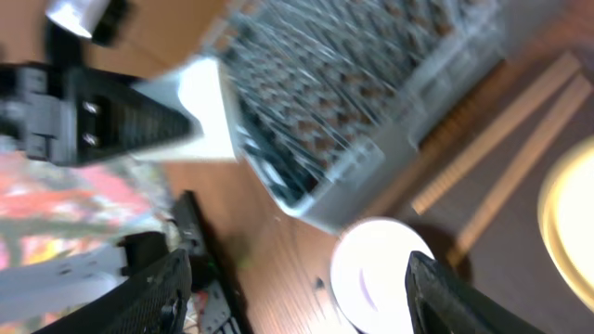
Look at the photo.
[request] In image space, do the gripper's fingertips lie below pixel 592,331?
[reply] no
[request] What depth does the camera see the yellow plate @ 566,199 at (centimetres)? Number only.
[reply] 29.0
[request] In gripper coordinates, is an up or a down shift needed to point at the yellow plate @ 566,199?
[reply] down
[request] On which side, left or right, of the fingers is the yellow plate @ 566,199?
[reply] right
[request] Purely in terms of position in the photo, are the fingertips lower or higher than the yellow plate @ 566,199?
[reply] lower
